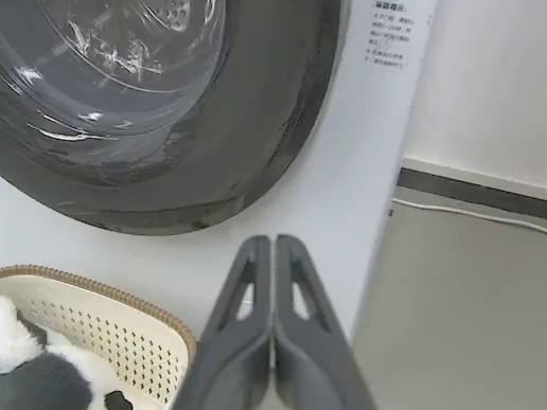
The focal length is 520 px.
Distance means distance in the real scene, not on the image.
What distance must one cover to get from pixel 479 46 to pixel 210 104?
60.9cm

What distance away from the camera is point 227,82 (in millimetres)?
441

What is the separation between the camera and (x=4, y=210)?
2.242 ft

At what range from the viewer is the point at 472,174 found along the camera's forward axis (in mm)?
1001

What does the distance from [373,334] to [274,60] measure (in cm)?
49.4

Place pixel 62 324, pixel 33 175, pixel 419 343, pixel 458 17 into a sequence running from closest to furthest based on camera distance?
pixel 33 175
pixel 62 324
pixel 419 343
pixel 458 17

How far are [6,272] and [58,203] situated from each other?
0.128 m

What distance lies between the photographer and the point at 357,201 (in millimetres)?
498

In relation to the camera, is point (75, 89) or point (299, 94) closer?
point (299, 94)

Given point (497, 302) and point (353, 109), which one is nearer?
point (353, 109)

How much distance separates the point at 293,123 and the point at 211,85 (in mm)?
83

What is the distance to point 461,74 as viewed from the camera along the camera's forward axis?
922mm

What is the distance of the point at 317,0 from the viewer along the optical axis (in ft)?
1.246

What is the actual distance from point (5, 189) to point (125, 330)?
237 mm

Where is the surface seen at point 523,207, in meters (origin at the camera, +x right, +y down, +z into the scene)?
(0.475, 0.003, 0.999)

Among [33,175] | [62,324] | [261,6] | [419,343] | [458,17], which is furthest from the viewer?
[458,17]

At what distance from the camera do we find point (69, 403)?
1.693ft

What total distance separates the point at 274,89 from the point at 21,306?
42.9cm

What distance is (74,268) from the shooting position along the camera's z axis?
27.35 inches

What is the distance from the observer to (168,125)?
0.519 metres

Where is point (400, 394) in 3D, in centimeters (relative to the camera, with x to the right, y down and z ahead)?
(17.4, 25.6, 69.0)

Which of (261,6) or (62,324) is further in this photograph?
(62,324)

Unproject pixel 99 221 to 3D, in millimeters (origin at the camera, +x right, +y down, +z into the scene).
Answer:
(-185, 17, 560)
